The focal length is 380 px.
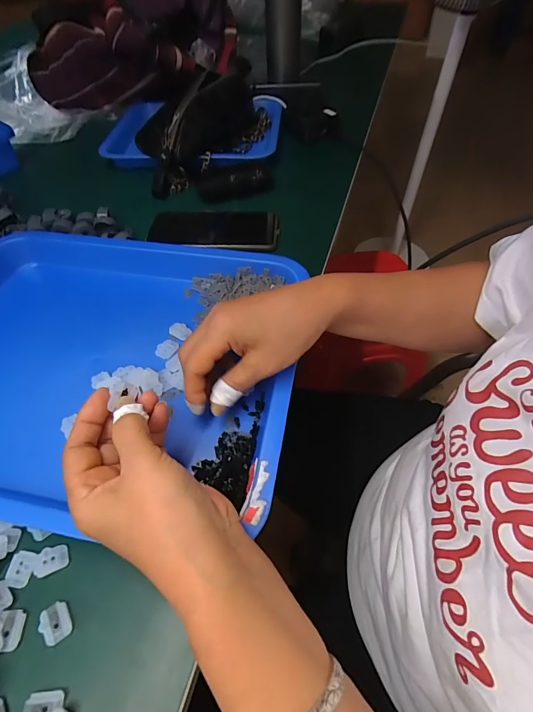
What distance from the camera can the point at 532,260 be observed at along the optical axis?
0.306m

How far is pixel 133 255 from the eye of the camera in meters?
0.439

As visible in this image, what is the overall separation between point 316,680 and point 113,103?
0.900 m

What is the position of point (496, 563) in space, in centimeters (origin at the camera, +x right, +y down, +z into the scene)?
(12.8, 11.5, 21.8)

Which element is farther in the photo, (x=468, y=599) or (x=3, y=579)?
(x=3, y=579)

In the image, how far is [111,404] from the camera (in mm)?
257

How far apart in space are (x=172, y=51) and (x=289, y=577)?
83.0cm

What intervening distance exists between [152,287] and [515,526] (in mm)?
405

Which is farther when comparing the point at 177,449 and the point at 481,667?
the point at 177,449

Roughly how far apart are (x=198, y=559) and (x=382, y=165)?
176.4 cm

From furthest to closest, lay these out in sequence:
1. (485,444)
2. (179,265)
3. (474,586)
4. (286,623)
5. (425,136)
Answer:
(425,136) → (179,265) → (485,444) → (474,586) → (286,623)

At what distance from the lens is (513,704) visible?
199mm

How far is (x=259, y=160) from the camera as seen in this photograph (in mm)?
570

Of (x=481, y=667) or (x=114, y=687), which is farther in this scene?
(x=114, y=687)

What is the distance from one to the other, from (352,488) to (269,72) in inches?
35.37

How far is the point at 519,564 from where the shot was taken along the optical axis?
0.204 meters

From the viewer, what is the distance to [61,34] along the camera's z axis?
0.662 metres

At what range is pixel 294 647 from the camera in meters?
0.200

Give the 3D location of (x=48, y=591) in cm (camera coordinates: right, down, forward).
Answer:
(-14.6, 15.7, 26.3)

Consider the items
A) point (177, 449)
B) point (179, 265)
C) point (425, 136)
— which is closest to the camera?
point (177, 449)

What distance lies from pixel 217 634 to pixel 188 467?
0.444ft

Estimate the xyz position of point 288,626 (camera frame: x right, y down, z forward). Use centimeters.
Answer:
(1.2, 14.2, 20.8)

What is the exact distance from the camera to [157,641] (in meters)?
0.250
